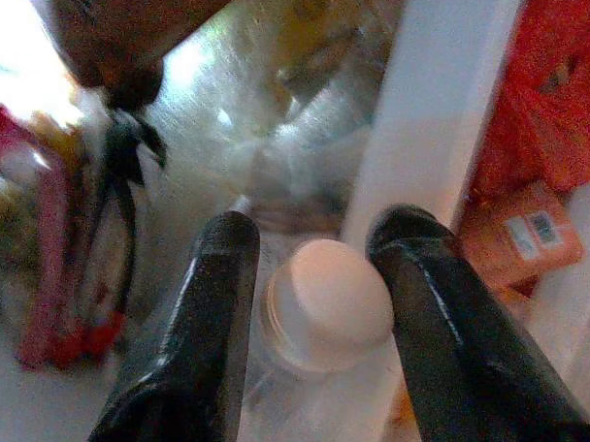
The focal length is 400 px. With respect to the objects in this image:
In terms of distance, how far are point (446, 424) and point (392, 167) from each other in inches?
2.67

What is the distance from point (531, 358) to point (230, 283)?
48 mm

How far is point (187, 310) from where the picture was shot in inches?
2.41

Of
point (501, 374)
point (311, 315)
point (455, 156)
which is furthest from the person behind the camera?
point (455, 156)

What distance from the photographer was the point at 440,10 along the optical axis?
0.109 m

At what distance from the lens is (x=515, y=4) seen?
0.319 ft

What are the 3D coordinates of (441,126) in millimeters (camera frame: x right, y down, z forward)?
(39, -26, 106)

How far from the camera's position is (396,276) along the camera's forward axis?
0.085 metres

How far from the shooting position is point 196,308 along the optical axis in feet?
0.203

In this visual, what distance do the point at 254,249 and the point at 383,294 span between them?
29 mm

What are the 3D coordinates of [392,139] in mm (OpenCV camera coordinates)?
(28, -23, 112)

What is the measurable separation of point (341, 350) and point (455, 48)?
8.4cm

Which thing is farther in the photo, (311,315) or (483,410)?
(311,315)

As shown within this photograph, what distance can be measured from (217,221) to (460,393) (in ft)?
0.191

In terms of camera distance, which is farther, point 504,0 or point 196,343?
point 504,0

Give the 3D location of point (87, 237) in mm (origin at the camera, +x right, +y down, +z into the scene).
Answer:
(-135, 11, 258)

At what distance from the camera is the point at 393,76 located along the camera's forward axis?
11.5 cm

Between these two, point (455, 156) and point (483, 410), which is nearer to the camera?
point (483, 410)

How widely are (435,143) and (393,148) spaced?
0.037 ft

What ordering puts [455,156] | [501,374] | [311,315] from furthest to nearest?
1. [455,156]
2. [311,315]
3. [501,374]

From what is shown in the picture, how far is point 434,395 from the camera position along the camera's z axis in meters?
0.067

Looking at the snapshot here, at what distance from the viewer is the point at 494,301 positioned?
6.6 centimetres

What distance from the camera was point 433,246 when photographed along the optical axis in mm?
80
